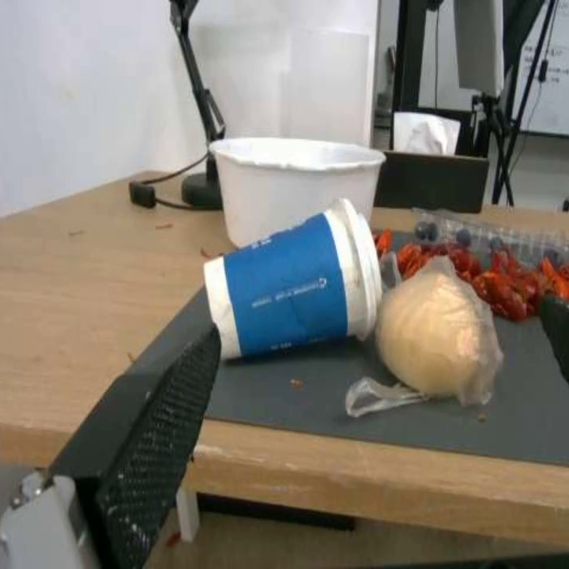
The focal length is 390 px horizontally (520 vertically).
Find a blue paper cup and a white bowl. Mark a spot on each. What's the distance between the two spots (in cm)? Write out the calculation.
Blue paper cup: pixel (302, 287), depth ≈ 27.9 cm
White bowl: pixel (278, 182), depth ≈ 41.5 cm
Gap in the image plane ≈ 9.3 cm
Depth gap = 41.5 - 27.9 = 13.6 cm
Straight-line distance = sqrt(gap in the image plane^2 + depth gap^2) = sqrt(9.3^2 + 13.6^2) = 16.5 cm
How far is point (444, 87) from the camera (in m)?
2.46
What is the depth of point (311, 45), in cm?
71.8
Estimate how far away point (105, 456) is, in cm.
6.9
